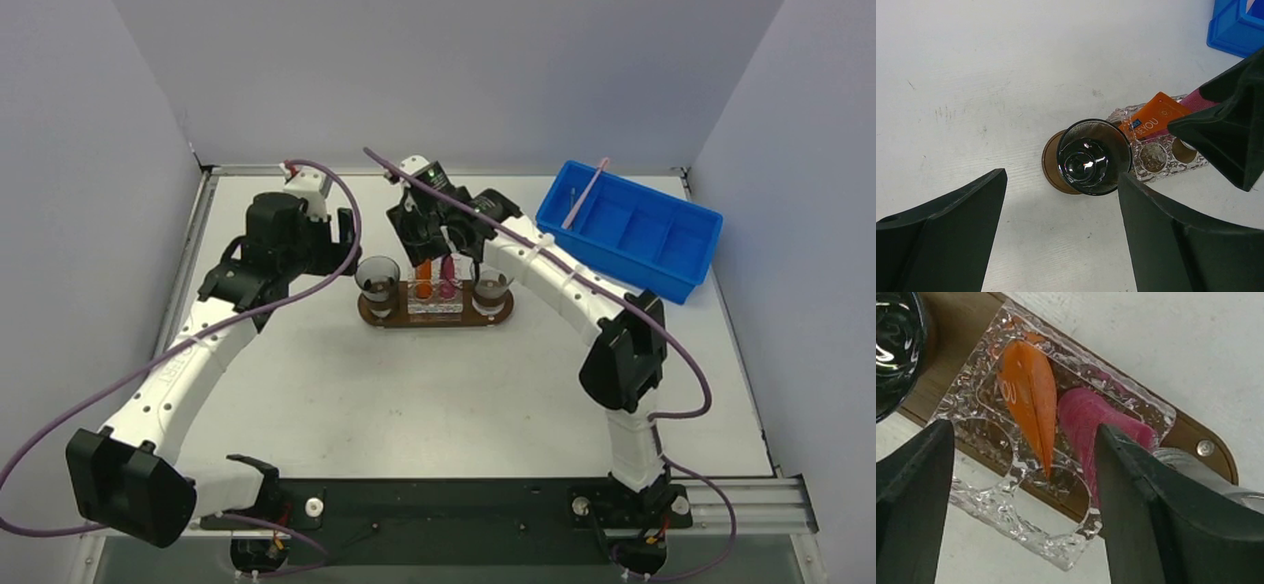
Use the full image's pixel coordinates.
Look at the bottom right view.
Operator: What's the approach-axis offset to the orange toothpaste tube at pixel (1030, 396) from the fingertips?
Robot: Something like 1.9 cm.
